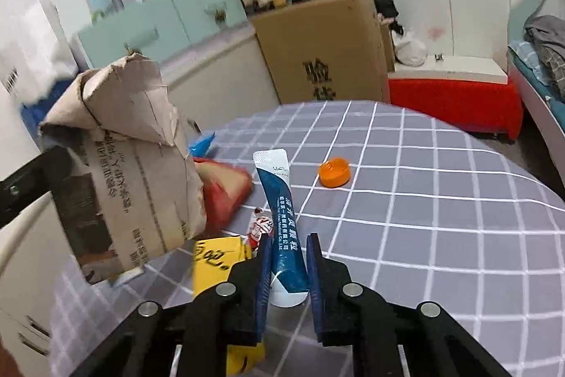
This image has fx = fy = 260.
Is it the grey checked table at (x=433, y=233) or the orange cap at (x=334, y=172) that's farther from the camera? the orange cap
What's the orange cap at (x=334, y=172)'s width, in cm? It's about 3.1 centimetres across.
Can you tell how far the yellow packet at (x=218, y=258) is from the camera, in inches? It's 6.4 inches away.
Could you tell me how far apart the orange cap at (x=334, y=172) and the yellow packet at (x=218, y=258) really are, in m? 0.128 metres
